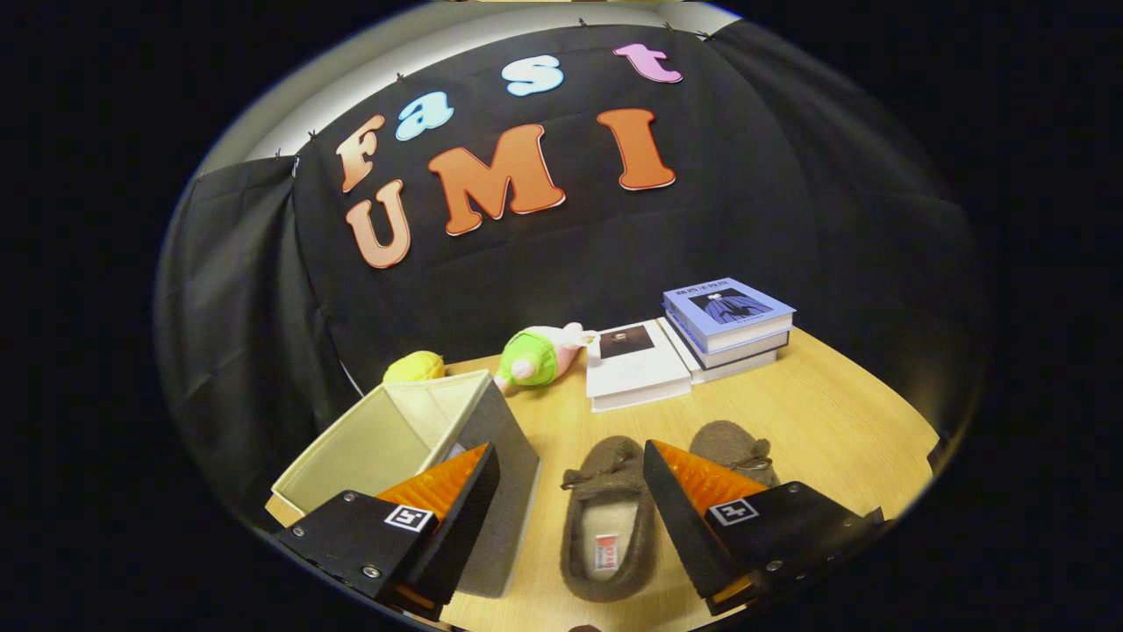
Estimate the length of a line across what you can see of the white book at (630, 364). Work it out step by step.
Physical size ≈ 15.9 cm
Edge pixels: (587, 374), (678, 354)
Apparent size = sqrt((678 - 587)^2 + (374 - 354)^2) = 93 px
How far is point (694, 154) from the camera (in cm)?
60.7
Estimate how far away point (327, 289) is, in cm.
83.6
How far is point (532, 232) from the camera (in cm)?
73.2
